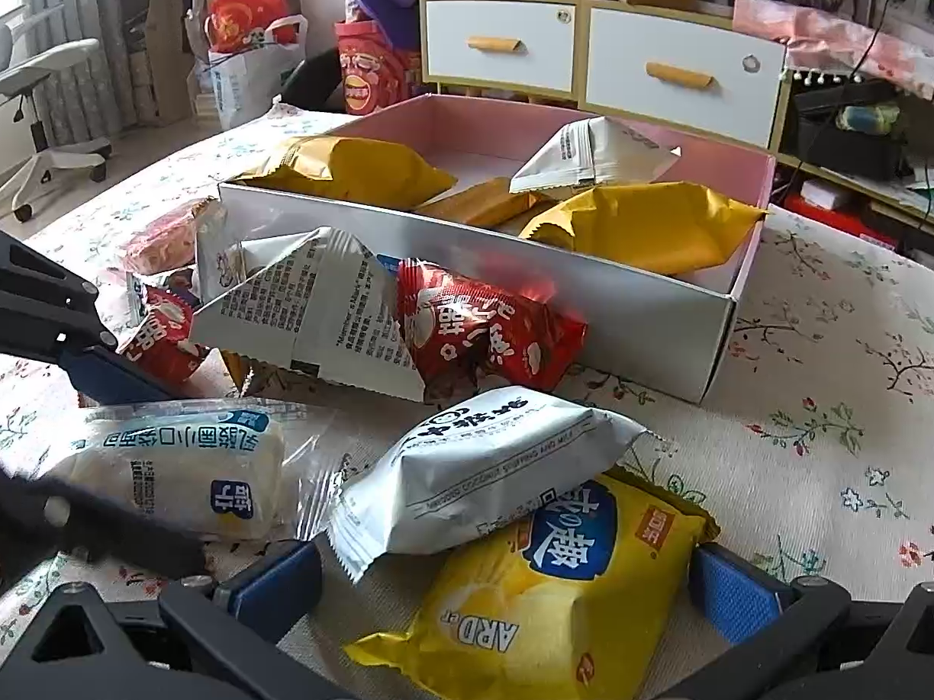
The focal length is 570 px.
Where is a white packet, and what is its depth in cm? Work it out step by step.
Position in the image: (503, 453)
Endpoints: (329, 540), (595, 408)
Apparent span = √((595 − 329)² + (540 − 408)²) = 297 px
Physical span ≈ 7.2 cm
Depth = focal length × physical span / apparent span = 570 × 7.2 / 297 = 13.8 cm
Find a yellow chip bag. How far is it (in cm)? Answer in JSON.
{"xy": [554, 608], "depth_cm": 11.8}
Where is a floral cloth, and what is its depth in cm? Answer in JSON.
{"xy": [884, 432], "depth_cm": 19.4}
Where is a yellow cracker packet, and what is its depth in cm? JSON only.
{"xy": [668, 229], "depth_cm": 21.7}
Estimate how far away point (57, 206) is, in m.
1.324
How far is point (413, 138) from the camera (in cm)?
37.2
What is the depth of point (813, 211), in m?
0.860
